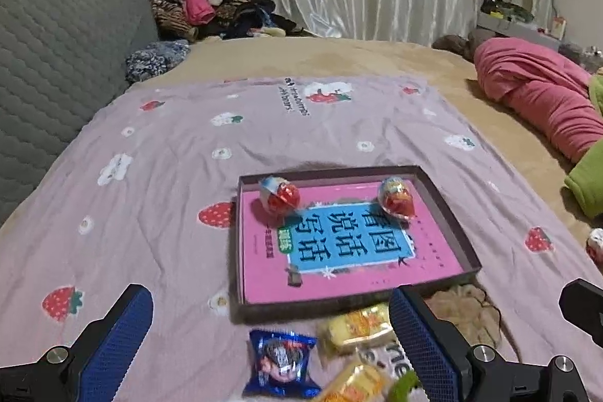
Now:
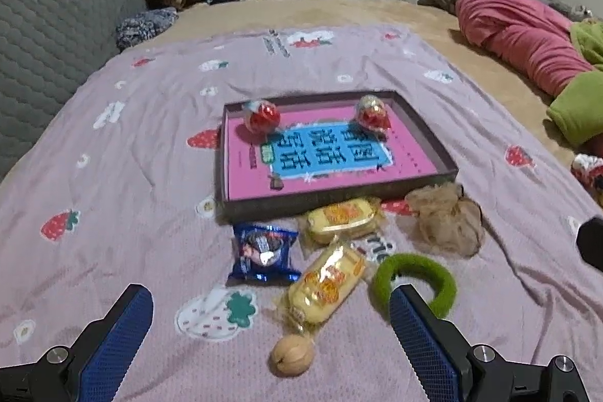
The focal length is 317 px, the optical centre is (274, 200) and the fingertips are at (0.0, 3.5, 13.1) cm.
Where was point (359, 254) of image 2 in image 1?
[378, 370]
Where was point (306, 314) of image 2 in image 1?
out of view
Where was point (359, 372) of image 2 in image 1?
out of view
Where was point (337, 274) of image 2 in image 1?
[356, 395]
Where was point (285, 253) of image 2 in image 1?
[304, 368]
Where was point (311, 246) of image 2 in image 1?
[330, 354]
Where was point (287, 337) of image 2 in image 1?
out of view
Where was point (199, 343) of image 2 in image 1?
out of view
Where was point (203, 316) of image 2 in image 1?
out of view
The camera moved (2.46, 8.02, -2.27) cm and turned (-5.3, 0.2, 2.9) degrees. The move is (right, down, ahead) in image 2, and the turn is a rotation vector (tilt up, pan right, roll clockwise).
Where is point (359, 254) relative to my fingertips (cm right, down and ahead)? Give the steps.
Match in image 1: (378, 370)
Lens distortion: too large to triangulate
Depth: about 28.8 cm
Right of the camera: about 8.0 cm
Down from the camera: about 5.1 cm
From the fingertips = (right, down, depth) - fingertips = (8.0, 5.1, 28.8) - (0.0, 3.5, 13.1) = (8.0, 1.6, 15.7) cm
If I closed now, would that point be between the fingertips? no
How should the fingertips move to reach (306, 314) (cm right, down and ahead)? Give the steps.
Match in image 1: out of view, so can't triangulate
Depth: about 25.3 cm
Right of the camera: about 2.7 cm
Down from the camera: about 9.6 cm
From the fingertips = (right, down, depth) - fingertips = (2.7, 9.6, 25.3) - (0.0, 3.5, 13.1) = (2.7, 6.1, 12.2) cm
If I closed now, would that point be between the fingertips? no
